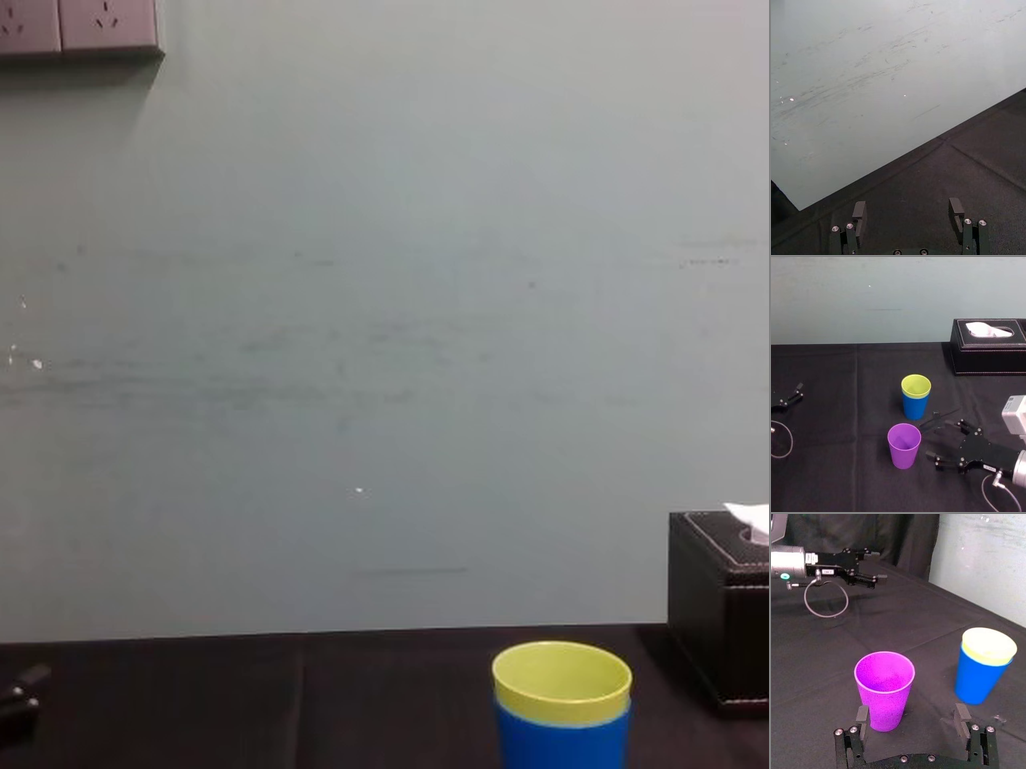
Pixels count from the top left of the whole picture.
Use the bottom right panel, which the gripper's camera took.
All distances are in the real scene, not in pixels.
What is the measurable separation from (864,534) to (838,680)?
68.6 centimetres

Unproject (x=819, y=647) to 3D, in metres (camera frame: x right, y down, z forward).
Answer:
(-0.143, 0.012, 0.377)

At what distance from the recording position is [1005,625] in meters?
0.48

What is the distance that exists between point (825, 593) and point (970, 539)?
0.61 meters

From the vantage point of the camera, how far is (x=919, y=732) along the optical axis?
25.3 cm

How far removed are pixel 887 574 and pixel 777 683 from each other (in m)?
0.55

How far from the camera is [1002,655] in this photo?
0.782 feet

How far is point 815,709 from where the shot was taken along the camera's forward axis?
27.1 centimetres

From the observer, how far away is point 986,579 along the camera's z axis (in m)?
0.82

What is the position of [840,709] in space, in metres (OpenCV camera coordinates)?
(-0.076, 0.090, 0.272)

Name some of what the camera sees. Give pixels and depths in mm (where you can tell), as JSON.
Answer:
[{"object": "blue cup", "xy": [980, 680], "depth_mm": 254}, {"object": "purple cup", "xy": [883, 689]}]

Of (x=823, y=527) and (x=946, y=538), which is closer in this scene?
(x=823, y=527)

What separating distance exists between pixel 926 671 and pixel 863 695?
0.16 m

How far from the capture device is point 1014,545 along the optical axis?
0.70 meters

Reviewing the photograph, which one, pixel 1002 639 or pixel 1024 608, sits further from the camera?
pixel 1024 608

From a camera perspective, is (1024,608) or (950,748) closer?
(950,748)

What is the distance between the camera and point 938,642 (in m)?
0.41

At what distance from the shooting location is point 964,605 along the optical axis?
56.6cm
